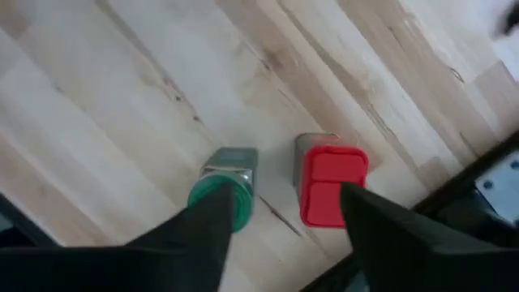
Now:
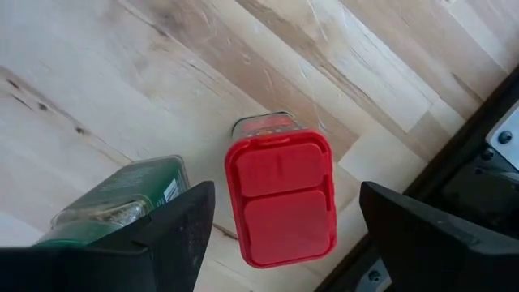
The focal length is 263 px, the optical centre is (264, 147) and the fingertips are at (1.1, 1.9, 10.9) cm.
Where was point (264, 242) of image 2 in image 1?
[317, 209]
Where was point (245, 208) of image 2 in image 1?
[311, 186]
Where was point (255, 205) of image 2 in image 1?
[318, 186]
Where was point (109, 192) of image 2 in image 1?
[226, 160]
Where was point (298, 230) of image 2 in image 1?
[338, 207]
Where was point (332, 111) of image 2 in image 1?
[367, 141]
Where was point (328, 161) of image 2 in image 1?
[365, 170]
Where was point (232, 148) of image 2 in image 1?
[311, 149]
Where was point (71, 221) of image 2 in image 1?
[218, 169]
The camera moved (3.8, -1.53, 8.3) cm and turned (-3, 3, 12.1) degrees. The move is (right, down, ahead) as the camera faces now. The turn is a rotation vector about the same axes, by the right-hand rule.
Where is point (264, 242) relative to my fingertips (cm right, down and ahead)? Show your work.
In image 1: (317, 209)
Lens distortion: small
Without the rotation = (317, 209) rotated by (3, -3, -12.1) degrees = (313, 183)
Shift in y = 183 − 242 = -59 px
Pixels from centre = 183 − 147 = 36 px
Depth = (focal length × move down − pixels from centre × move ahead) / shift = (263 × (-1.53) − 36 × 8.3) / (-59) = (-402.39 − 298.8) / (-59) = -701.19 / (-59) = 11.9 cm
Right of the camera = (x − centre x) × depth / focal length = (264 − 264) × 11.9 / 263 = 0.0 cm
Down from the camera = (y − centre y) × depth / focal length = (242 − 147) × 11.9 / 263 = 4.3 cm
Offset = (right, down, depth) − fingertips = (0.0, 4.3, 11.9) − (1.1, 1.9, 10.9) = (-1.1, 2.4, 1.0) cm
Would the fingertips close on that exact spot? no
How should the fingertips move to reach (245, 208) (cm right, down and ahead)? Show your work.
In image 1: (311, 186)
Lens distortion: small
Without the rotation = (311, 186) rotated by (3, -3, -12.1) degrees = (302, 163)
Shift in x = 302 − 245 = 57 px
Pixels from centre = 302 − 264 = 38 px
Depth = (focal length × move right − pixels from centre × move ahead) / shift = (263 × 3.8 − 38 × 8.3) / 57 = (999.4 − 315.4) / 57 = 684 / 57 = 12.0 cm
Right of the camera = (x − centre x) × depth / focal length = (245 − 264) × 12.0 / 263 = -0.9 cm
Down from the camera = (y − centre y) × depth / focal length = (208 − 147) × 12.0 / 263 = 2.8 cm
Offset = (right, down, depth) − fingertips = (-0.9, 2.8, 12.0) − (1.1, 1.9, 10.9) = (-2.0, 0.9, 1.1) cm
Would the fingertips close on that exact spot? maybe
